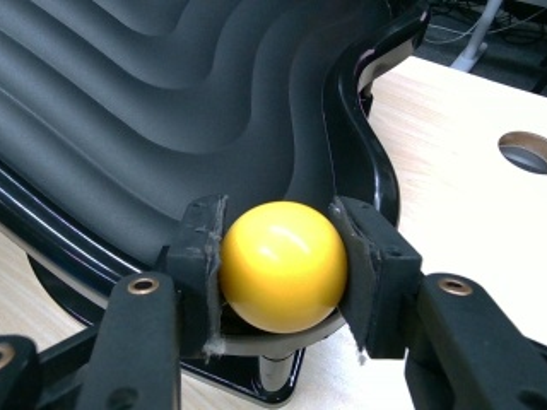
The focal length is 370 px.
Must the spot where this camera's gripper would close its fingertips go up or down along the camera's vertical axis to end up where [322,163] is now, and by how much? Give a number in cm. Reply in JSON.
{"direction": "up", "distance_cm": 2.5}

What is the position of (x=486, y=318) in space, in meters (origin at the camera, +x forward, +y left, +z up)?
(0.064, -0.035, -0.019)

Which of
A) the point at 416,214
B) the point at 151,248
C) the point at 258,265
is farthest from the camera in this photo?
the point at 416,214

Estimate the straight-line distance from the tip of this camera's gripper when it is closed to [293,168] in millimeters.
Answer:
51

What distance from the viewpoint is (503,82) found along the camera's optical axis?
1445 millimetres

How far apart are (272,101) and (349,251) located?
10.5 centimetres

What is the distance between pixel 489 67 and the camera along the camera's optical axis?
4.933 ft

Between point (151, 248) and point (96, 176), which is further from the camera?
point (96, 176)

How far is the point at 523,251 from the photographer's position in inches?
10.09

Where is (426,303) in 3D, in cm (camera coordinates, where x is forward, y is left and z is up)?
(7.0, -2.8, -1.8)

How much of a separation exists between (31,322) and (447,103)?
372mm

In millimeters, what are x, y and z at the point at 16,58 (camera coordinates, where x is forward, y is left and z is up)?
(155, 114, 65)

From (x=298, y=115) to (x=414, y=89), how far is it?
0.770 feet

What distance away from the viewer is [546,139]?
12.83 inches

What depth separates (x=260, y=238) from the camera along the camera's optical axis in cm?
8.6

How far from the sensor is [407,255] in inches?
2.96

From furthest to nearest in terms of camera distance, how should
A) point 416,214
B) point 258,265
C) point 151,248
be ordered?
point 416,214 → point 151,248 → point 258,265

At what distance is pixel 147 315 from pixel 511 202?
11.59 inches

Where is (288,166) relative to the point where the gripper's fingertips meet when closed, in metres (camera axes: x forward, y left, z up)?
(0.045, -0.006, 0.023)

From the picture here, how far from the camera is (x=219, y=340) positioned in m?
0.085

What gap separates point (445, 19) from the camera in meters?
1.729

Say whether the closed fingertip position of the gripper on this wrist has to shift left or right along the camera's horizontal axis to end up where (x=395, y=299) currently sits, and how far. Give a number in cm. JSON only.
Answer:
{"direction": "right", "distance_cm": 2.4}

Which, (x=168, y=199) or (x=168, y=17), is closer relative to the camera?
(x=168, y=199)

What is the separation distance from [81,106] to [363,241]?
140mm

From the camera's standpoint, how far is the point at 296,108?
0.577ft

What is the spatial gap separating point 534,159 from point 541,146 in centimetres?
1.5

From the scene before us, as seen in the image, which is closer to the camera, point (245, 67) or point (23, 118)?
point (23, 118)
